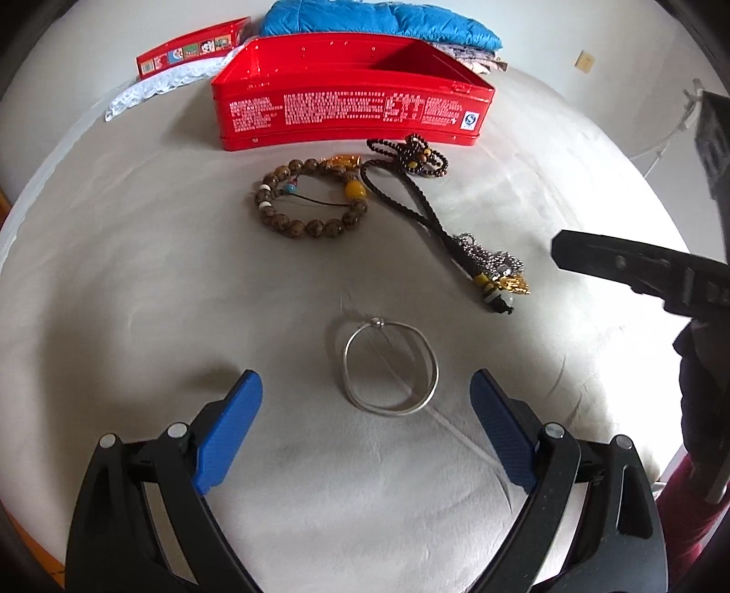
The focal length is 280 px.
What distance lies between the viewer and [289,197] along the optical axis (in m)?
0.177

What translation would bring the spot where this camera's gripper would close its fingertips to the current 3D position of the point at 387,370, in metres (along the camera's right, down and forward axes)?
(0.011, -0.001, 0.003)

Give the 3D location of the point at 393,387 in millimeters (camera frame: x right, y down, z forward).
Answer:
(13, 42, 130)

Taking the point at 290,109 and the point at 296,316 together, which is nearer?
the point at 296,316

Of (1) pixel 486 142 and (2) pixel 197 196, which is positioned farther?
(1) pixel 486 142

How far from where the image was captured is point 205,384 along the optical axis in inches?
4.71

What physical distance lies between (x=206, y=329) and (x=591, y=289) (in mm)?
273

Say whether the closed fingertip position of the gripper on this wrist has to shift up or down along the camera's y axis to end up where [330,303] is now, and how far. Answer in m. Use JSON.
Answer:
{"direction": "up", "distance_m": 0.033}

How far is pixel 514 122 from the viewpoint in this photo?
0.295 meters

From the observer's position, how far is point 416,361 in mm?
137

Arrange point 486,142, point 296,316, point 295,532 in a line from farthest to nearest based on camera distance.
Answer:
1. point 486,142
2. point 296,316
3. point 295,532

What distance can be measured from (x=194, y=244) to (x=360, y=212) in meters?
0.110

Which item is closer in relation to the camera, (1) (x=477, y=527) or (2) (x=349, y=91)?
(1) (x=477, y=527)

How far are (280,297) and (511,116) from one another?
0.406m

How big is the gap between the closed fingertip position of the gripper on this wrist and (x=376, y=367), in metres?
0.006

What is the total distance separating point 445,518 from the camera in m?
0.101

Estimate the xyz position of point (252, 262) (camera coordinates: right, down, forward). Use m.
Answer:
(-0.066, -0.022, 0.152)

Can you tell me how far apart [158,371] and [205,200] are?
0.124 metres

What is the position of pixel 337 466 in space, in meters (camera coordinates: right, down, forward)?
(-0.013, 0.075, 0.111)

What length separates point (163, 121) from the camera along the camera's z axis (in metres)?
0.232

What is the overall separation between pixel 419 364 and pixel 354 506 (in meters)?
0.077

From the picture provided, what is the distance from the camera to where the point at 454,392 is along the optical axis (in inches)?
5.16

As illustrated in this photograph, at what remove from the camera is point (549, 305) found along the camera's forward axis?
161 millimetres

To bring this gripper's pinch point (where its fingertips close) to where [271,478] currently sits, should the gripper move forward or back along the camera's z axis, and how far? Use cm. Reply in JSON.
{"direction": "back", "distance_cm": 2.6}

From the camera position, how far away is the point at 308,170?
0.187 meters

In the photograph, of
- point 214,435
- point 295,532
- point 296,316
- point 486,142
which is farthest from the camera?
point 486,142

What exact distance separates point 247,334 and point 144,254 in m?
0.106
